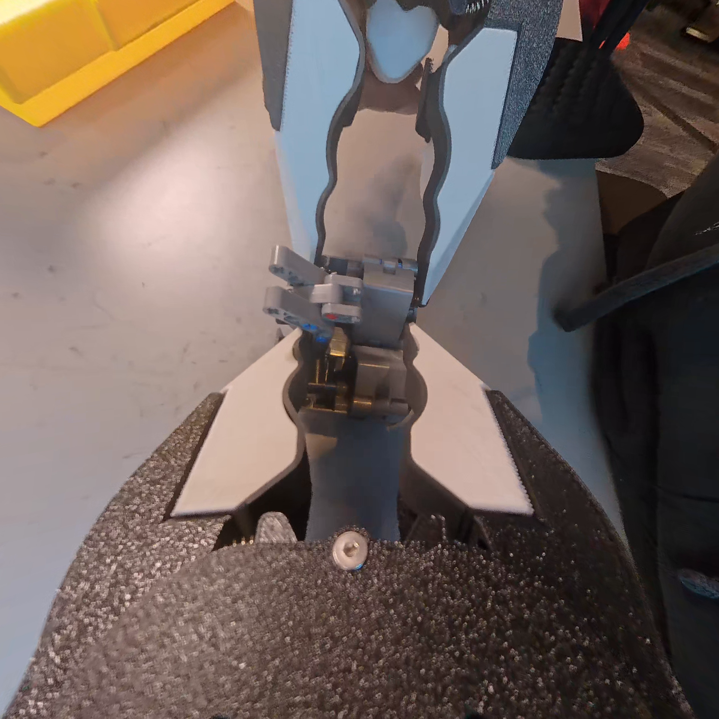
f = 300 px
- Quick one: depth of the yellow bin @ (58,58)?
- Depth: 15.3 centimetres.
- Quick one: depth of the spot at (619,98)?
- Depth: 27.6 centimetres.
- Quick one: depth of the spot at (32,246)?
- Depth: 15.8 centimetres.
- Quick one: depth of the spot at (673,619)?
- Depth: 14.0 centimetres.
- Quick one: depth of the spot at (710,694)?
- Depth: 13.3 centimetres.
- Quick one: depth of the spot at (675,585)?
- Depth: 13.7 centimetres.
